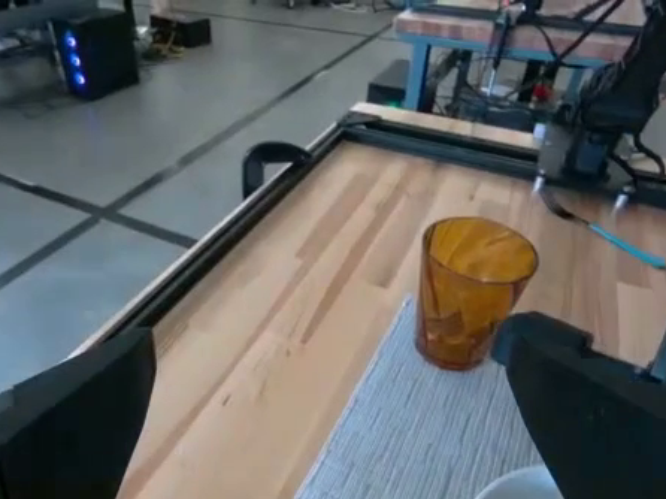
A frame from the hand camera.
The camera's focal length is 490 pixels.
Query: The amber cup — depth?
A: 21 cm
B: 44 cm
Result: B
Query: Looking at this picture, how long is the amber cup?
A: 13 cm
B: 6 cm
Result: A
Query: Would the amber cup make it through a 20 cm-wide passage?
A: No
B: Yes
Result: B
